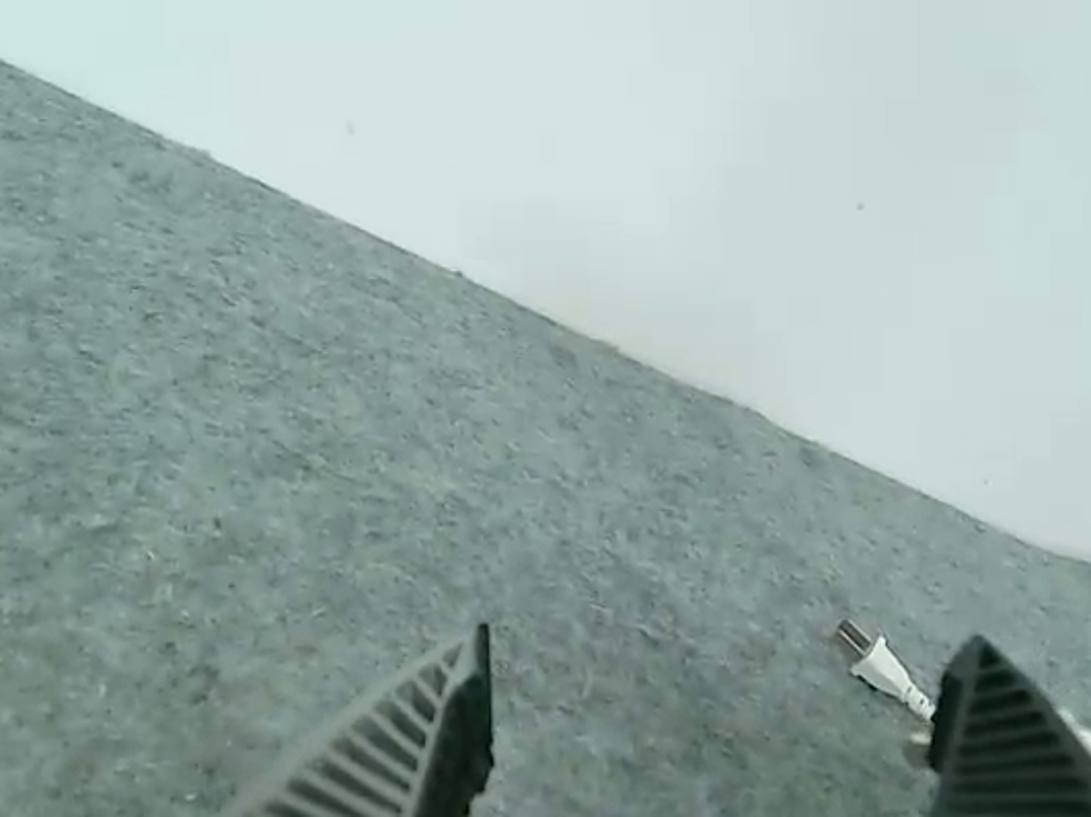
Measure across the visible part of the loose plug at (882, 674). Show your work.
Physical span ≈ 4.9 cm
Endpoints: (843, 621), (910, 711)
Span in the image = √((910 − 843)² + (711 − 621)²) = 112 px
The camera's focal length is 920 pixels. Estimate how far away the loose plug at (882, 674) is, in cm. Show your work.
Distance from the camera = focal length × physical span / span in the image = 920 × 4.9 / 112 = 40.2 cm
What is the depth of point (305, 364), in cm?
33.3
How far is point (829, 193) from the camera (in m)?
0.473
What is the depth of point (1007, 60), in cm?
44.6
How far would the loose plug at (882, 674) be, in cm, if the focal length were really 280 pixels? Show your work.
Distance from the camera = focal length × physical span / span in the image = 280 × 4.9 / 112 = 12.2 cm
